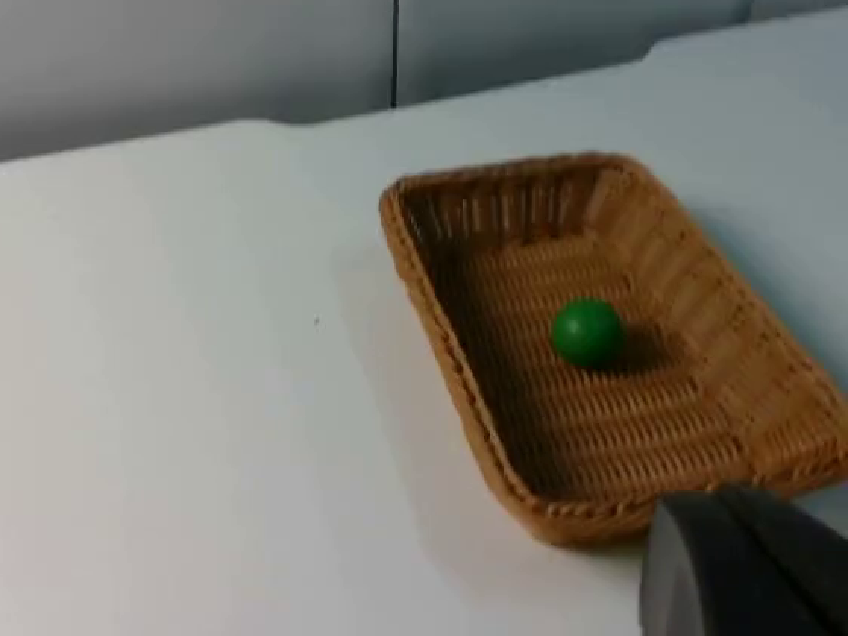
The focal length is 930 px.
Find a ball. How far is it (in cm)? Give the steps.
Position in the image: (586, 331)
Edge pixels: (551, 333), (624, 333)
Span in pixels = 624 - 551 = 73 px
Actual span ≈ 4.3 cm
Distance = focal length × actual span / span in pixels = 930 × 4.3 / 73 = 54.8 cm
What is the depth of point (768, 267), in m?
0.66
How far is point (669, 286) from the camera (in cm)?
61.2
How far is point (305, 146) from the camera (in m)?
0.79
